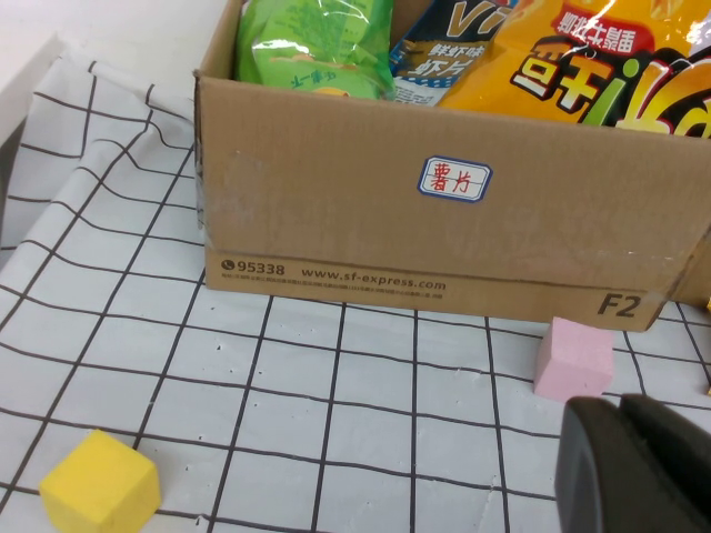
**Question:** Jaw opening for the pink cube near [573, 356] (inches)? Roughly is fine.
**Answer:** 2

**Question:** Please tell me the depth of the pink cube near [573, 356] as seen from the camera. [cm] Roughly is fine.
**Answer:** 41

